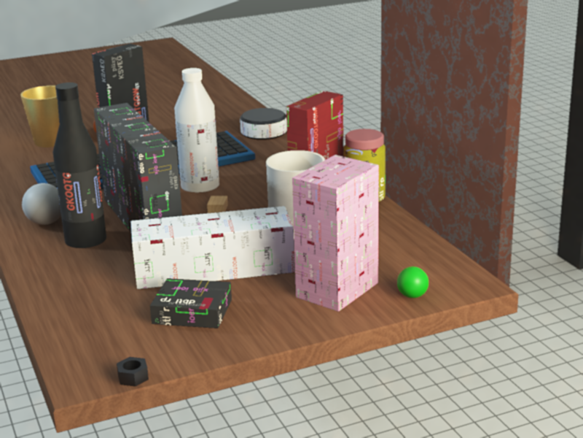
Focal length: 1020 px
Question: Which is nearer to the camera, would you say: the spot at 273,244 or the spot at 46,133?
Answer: spot at 273,244

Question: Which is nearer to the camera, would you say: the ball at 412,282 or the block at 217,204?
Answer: ball

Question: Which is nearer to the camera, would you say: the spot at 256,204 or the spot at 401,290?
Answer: spot at 401,290

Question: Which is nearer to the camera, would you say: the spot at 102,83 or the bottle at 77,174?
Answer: bottle at 77,174

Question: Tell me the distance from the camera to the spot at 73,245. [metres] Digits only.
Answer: 1.46

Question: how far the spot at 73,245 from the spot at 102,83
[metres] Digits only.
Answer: 0.43

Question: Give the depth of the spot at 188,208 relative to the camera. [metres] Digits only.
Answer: 1.57

